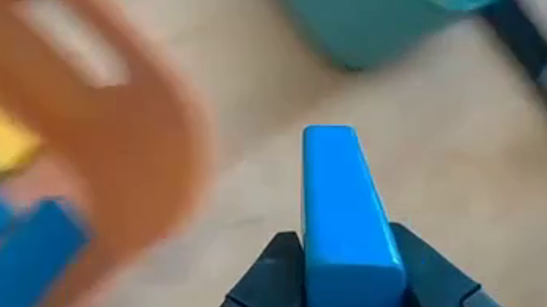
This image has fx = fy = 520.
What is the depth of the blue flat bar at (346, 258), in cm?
8.0
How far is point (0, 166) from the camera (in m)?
0.26
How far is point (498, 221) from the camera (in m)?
0.46
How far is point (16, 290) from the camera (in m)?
0.24
